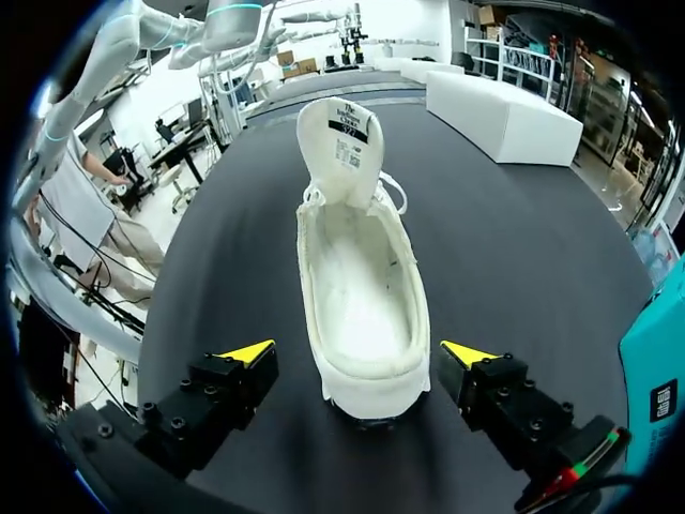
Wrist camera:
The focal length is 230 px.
Q1. Which is farther from the spot the photo was taken from, point (306, 429) or point (255, 356)?
A1. point (306, 429)

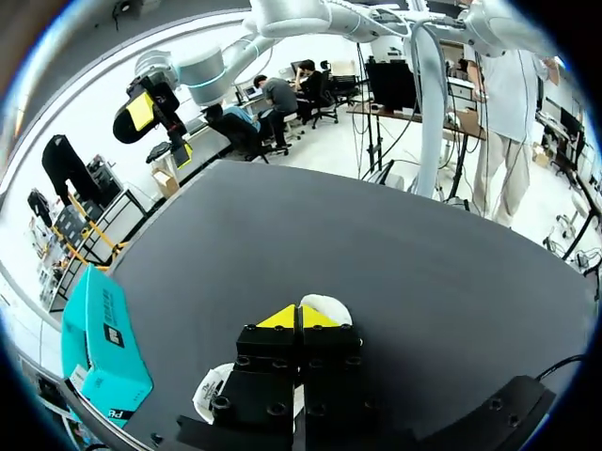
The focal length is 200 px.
Q2. Which is farther from the spot the photo was taken from, point (175, 194) or point (134, 238)?
A2. point (175, 194)

